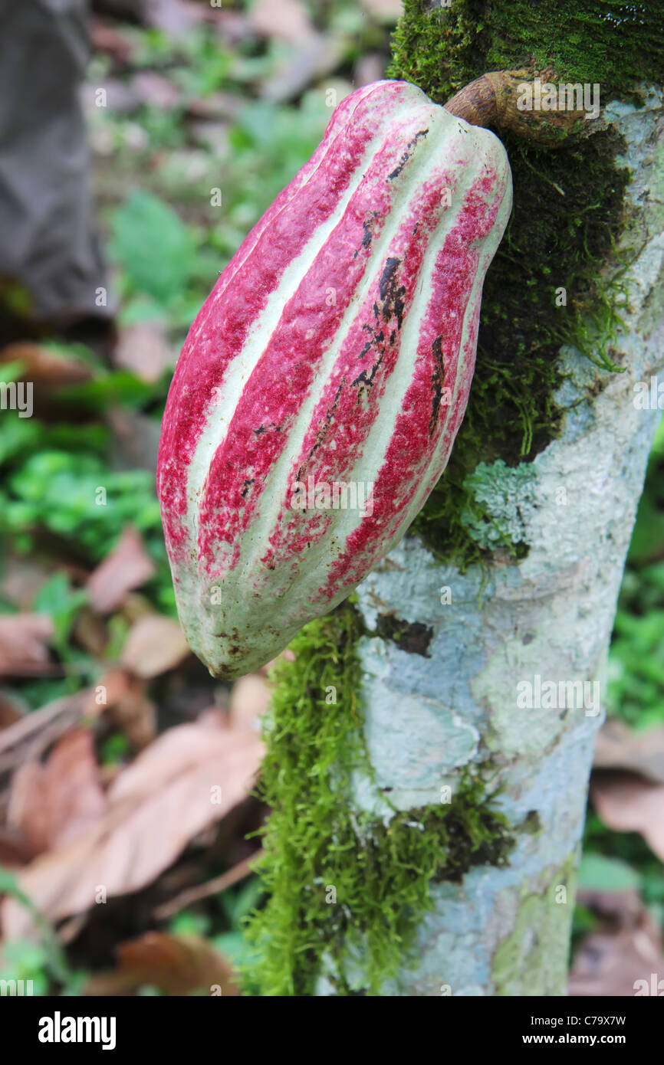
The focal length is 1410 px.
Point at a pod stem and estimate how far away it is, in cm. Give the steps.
Location: (517, 106)
Endpoints: (456, 93), (587, 125)
Apparent size = √((587 − 456)² + (125 − 93)²) = 135 px
Physical size ≈ 3.8 cm
Depth = focal length × physical size / apparent size = 1410 × 3.8 / 135 = 39.7 cm
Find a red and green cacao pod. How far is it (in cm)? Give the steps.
Location: (328, 375)
Endpoints: (213, 673), (435, 106)
Apparent size = √((435 − 213)² + (673 − 106)²) = 609 px
Physical size ≈ 16.8 cm
Depth = focal length × physical size / apparent size = 1410 × 16.8 / 609 = 38.9 cm
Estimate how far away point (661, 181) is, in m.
0.413
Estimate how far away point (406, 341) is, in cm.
38.5
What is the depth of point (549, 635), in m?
0.470
